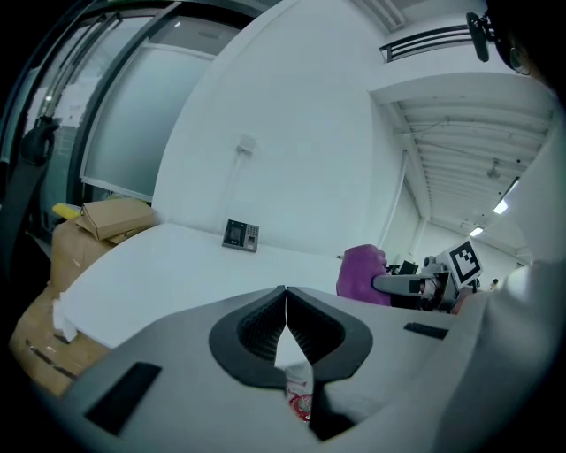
Tell me the distance between the camera and point (399, 277). (Unit: centimetres) Round it. Tell me briefly. Answer: The camera is separated from point (399, 277) by 16 cm.
What distance separates point (313, 107) from the camera, in centimetres? Round it. Tell me briefly. Answer: Point (313, 107) appears at a camera distance of 74 cm.
Which is at less depth: point (366, 249) or point (188, 234)? Use a full sentence. Answer: Comparing point (366, 249) and point (188, 234), the smaller distance from the camera belongs to point (366, 249).
Point (368, 259): less than 10 cm from camera? Answer: No.
